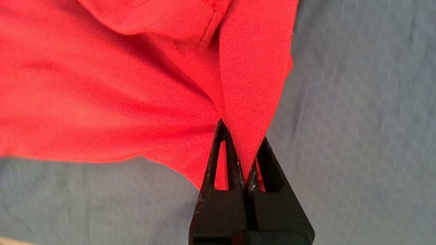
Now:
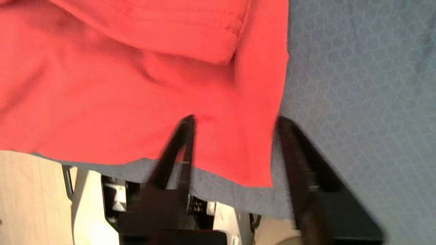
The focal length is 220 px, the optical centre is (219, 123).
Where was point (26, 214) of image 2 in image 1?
out of view
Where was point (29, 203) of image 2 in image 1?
out of view
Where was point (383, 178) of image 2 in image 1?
out of view
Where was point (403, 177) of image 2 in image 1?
out of view
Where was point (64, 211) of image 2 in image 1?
out of view
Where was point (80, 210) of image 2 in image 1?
out of view
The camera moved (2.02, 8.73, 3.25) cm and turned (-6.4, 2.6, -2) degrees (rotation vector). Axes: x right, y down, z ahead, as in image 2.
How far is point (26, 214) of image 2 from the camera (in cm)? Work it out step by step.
Match in image 1: out of view, so can't triangulate
Depth ~ 109.2 cm
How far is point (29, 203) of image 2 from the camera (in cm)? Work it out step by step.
Match in image 1: out of view, so can't triangulate
Depth ~ 106.9 cm
